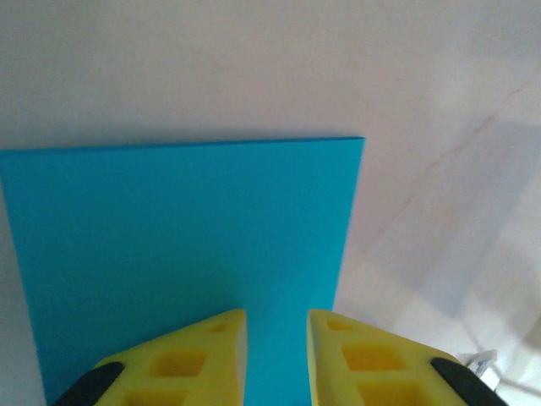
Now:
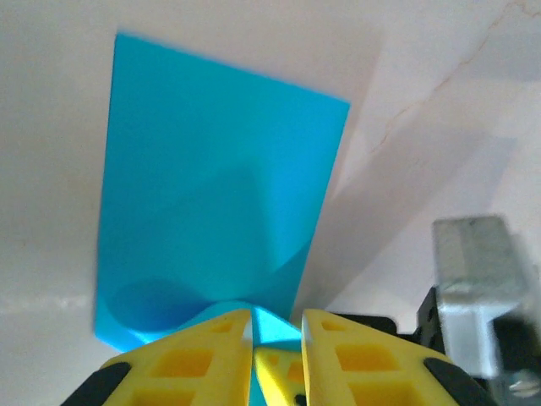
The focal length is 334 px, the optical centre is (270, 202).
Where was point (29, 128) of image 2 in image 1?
out of view
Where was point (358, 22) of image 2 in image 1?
[384, 75]
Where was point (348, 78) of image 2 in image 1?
[367, 145]
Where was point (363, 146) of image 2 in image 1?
[382, 215]
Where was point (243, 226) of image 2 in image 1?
hidden
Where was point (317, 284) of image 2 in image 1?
hidden
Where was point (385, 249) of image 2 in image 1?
[402, 307]
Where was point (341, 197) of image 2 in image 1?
[353, 274]
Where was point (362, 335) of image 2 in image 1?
on the gripper
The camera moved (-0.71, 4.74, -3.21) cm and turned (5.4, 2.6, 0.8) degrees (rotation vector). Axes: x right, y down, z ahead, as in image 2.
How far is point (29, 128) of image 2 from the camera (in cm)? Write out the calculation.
Same point in image 1: out of view, so can't triangulate
Estimated depth ≈ 8.7 cm
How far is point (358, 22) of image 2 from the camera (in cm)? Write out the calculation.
Same point in image 1: (384, 75)
Lens distortion: small
With the camera's turn undone = (384, 75) rotated by (-5.4, -2.6, -0.8) degrees = (363, 110)
Parallax in y = 110 - 22 = 88 px
Pixels from centre = 110 - 202 = -92 px
Depth = (focal length * move down - pixels from centre * move ahead) / parallax = (334 * 4.74 - (-92) * (-3.21)) / 88 = (1583.16 - 295.32) / 88 = 1287.84 / 88 = 14.6 cm
